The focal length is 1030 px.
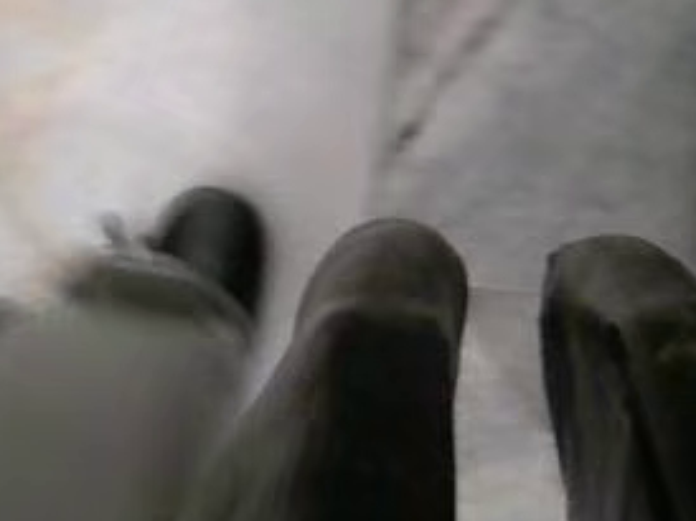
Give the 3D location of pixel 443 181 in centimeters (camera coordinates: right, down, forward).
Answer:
(6.3, -5.1, 64.9)

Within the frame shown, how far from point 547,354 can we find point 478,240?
1.833 feet

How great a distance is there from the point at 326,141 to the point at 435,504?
590 millimetres

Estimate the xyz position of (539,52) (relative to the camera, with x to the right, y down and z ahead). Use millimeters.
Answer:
(125, -135, 643)

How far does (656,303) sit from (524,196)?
58.3 cm

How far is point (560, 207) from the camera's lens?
0.65 meters

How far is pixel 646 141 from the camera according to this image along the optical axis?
65.1 cm

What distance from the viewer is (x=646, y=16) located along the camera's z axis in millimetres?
644

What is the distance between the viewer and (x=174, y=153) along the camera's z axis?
2.118 ft

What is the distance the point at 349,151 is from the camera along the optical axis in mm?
646

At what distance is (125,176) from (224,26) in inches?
4.43

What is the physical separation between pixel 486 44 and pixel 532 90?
4.2cm

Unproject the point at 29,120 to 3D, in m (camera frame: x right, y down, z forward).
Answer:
(-0.195, -0.087, 0.643)

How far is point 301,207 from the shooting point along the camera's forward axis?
649mm

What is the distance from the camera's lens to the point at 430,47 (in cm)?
64.1

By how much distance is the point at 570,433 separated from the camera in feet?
0.28

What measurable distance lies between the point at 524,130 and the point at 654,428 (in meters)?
0.60

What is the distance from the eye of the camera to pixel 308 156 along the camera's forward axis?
2.120 ft
